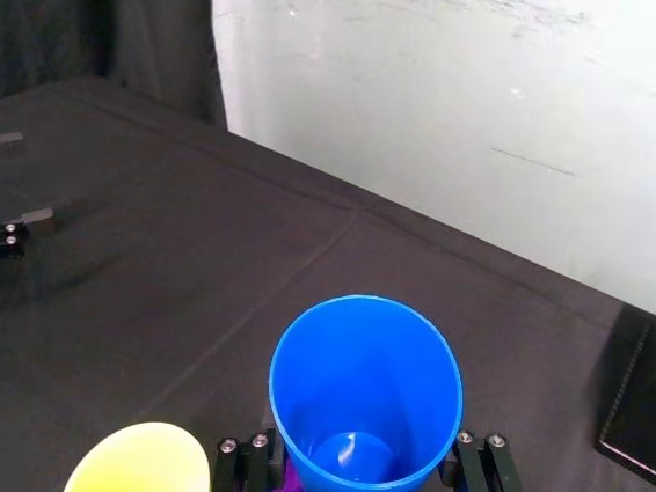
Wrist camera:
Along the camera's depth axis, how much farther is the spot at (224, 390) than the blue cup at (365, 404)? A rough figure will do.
15 cm
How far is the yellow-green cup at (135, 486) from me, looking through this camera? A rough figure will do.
24 cm
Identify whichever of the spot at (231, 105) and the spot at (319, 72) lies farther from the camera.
the spot at (231, 105)
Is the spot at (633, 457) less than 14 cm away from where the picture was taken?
no
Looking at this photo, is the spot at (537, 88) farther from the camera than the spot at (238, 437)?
yes
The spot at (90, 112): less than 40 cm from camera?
no
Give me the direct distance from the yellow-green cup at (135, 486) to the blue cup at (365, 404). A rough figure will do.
14 cm
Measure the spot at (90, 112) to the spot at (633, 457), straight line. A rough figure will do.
73 cm
